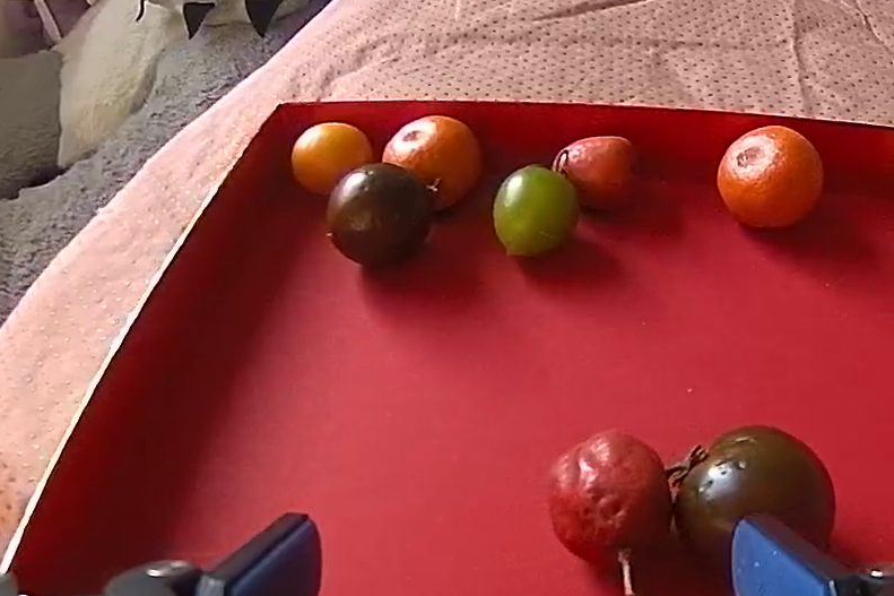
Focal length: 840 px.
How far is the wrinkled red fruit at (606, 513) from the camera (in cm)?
20.8
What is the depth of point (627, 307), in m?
0.291
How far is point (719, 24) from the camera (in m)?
0.462
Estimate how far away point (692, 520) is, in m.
0.200
